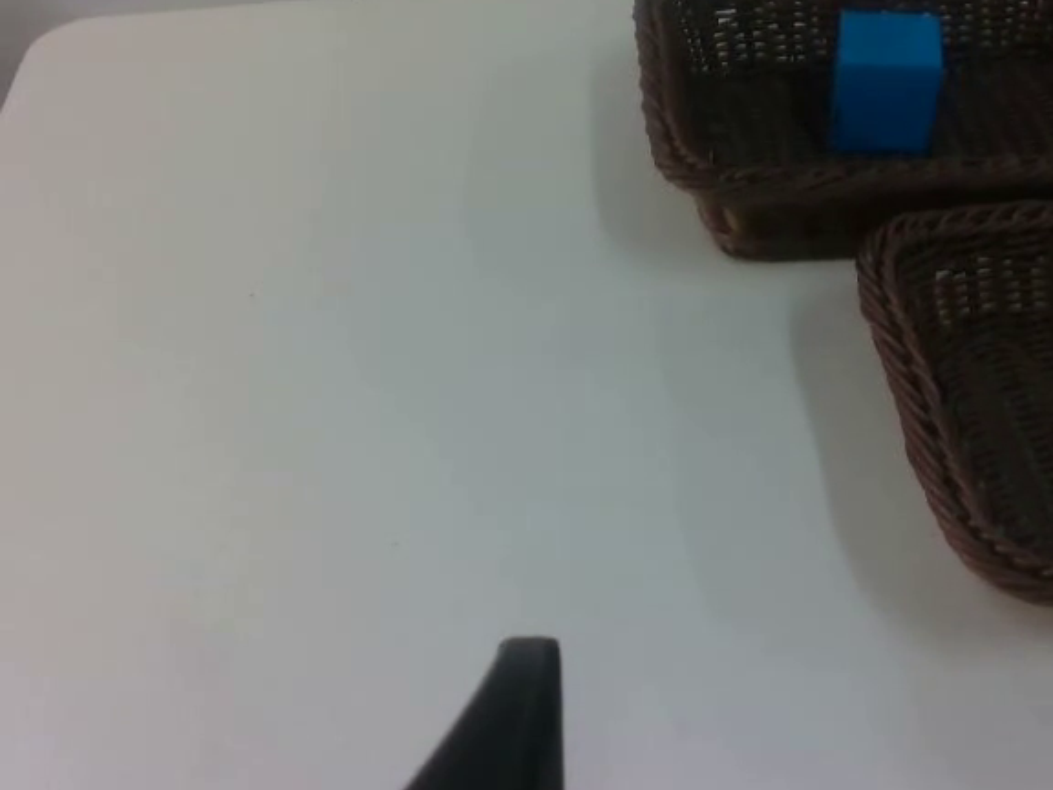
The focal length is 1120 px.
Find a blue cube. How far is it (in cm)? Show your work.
Pixel: (887, 81)
Opposite edges: (834, 79), (940, 86)
Span in pixels = √((940 − 834)² + (86 − 79)²) = 106 px
True span ≈ 5.1 cm
Depth = focal length × true span ÷ span in pixels = 1120 × 5.1 ÷ 106 = 53.9 cm
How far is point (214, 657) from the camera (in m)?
0.43
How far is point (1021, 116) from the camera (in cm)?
60.6
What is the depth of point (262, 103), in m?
0.67
